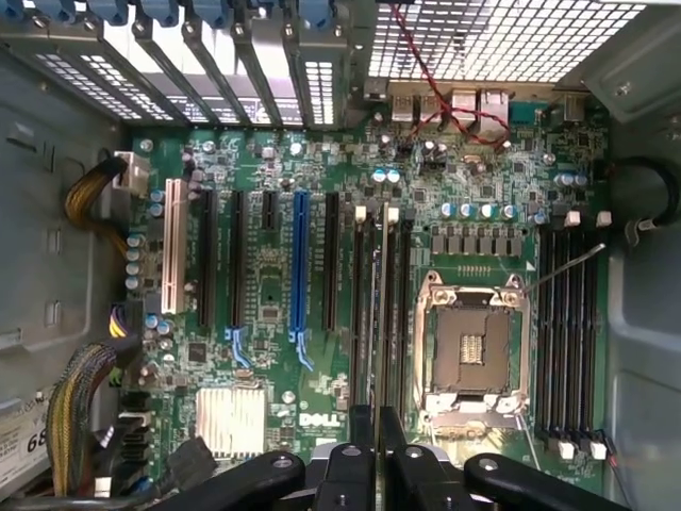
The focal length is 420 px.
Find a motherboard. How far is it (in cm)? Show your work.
Pixel: (320, 274)
Edges: (126, 281), (605, 298)
Apparent size = √((605 − 126)² + (298 − 281)²) = 479 px
Physical size ≈ 31.8 cm
Depth = focal length × physical size ÷ apparent size = 420 × 31.8 ÷ 479 = 27.9 cm
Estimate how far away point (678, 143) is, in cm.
22.4
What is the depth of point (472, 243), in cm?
27.6
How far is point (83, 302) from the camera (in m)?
0.246
